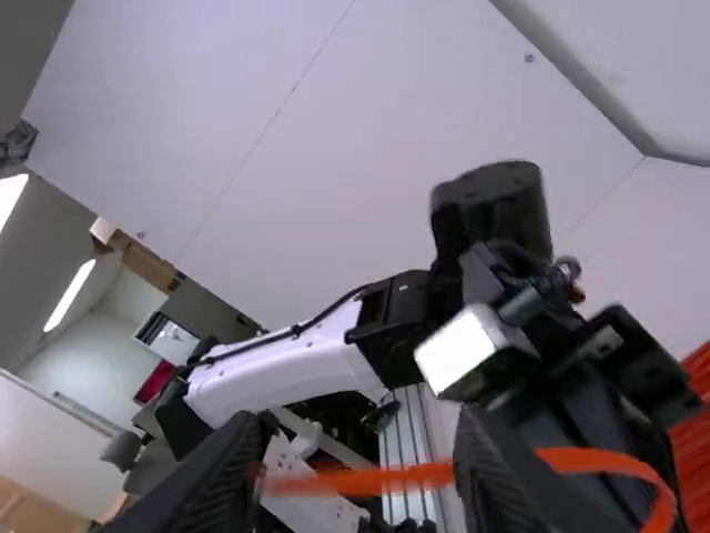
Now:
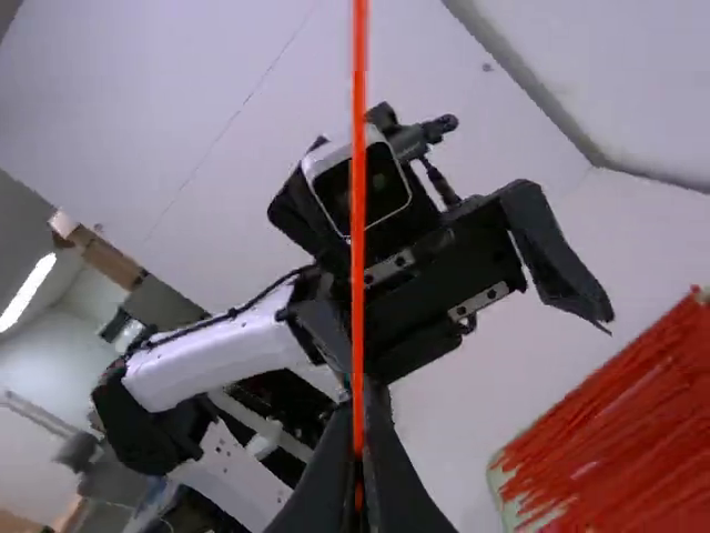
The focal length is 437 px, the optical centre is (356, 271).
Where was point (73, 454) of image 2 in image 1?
[120, 453]
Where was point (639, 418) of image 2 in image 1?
out of view
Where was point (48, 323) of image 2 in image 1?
[89, 326]
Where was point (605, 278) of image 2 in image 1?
[665, 275]
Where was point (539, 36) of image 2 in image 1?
[589, 22]
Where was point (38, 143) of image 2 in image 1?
[82, 156]
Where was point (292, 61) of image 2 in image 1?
[328, 62]
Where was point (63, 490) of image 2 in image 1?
[109, 486]
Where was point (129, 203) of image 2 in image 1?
[170, 211]
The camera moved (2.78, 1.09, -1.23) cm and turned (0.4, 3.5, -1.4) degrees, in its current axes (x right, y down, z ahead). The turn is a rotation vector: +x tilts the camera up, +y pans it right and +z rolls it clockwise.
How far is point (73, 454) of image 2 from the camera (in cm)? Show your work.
Same point in image 1: (120, 453)
Lens distortion: small
Corrected for the turn = (120, 453) rotated by (-0.4, -3.5, 1.4) degrees = (79, 457)
Disparity in x = 79 - 73 = 6 px, too small to triangulate
Depth by eye ≈ 213.7 cm
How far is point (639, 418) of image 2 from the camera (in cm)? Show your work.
Same point in image 1: out of view, so can't triangulate
Depth by eye ≈ 48.9 cm
